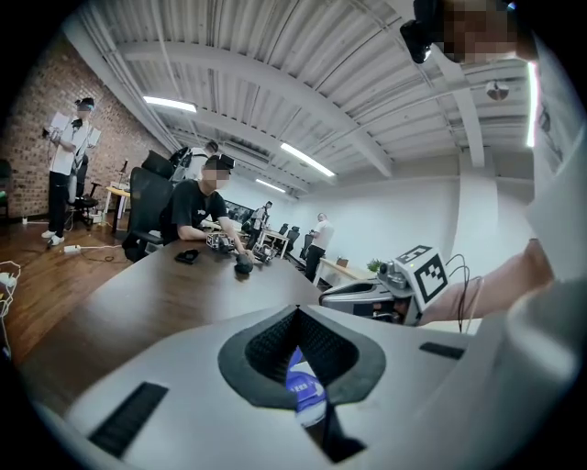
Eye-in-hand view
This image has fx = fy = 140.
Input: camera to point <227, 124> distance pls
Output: 242.6 cm
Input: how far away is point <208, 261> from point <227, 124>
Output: 342.2 cm
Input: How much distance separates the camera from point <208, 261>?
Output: 56.5 cm
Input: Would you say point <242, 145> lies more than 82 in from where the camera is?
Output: yes
